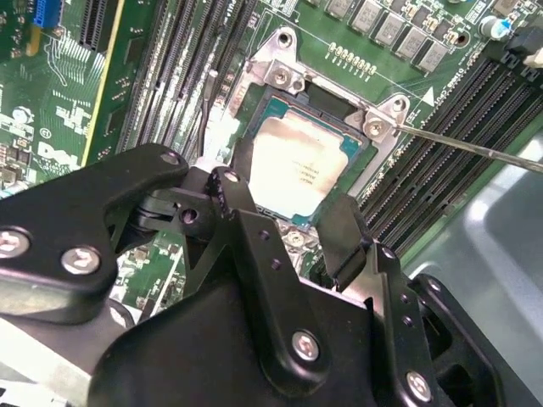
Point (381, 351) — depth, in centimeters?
In camera coordinates, point (381, 351) has a depth of 7.4 centimeters.

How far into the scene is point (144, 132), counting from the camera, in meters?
The distance from the camera to point (144, 132) is 0.156 meters.

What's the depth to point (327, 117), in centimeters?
Point (327, 117) lies at roughly 14.8 centimeters from the camera.

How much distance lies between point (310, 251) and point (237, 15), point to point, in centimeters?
Point (310, 251) and point (237, 15) are 12.5 centimeters apart.

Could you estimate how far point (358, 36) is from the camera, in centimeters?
Relative to the camera, point (358, 36) sits at a depth of 13.4 centimeters.

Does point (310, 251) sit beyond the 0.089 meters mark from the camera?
yes

